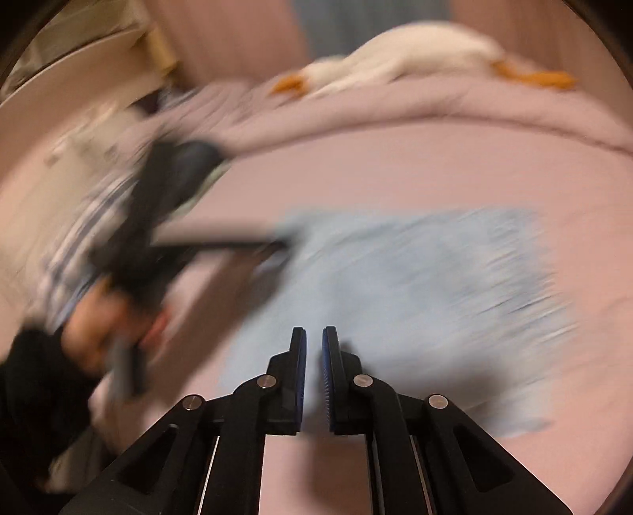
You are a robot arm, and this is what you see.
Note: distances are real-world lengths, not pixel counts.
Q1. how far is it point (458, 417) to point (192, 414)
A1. 0.085 meters

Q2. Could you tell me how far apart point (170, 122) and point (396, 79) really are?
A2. 0.855 meters

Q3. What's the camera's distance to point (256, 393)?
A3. 0.075 meters

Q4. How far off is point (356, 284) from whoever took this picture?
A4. 0.180 meters

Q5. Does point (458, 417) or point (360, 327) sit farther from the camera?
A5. Point (360, 327)

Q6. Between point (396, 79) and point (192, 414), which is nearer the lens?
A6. Point (192, 414)

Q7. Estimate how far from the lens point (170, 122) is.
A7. 0.732 meters

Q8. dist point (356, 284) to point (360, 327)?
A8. 0.034 meters

